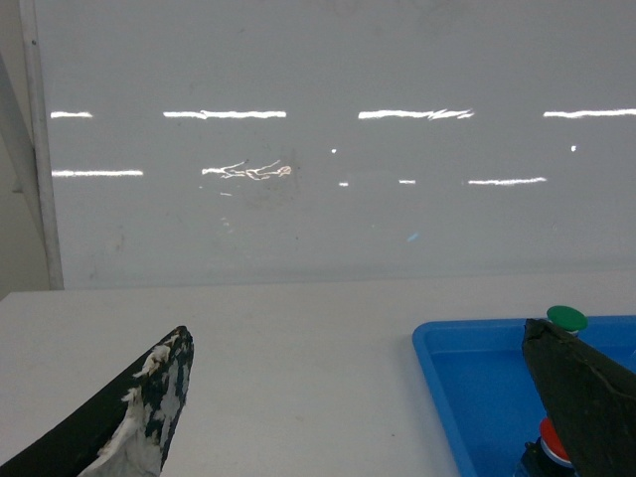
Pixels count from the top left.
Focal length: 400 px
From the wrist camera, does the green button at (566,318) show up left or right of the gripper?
Right

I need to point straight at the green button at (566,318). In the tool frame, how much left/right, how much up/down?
Right by 24.1 cm, then down by 20.3 cm

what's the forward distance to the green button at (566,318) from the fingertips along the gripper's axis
24.3 cm

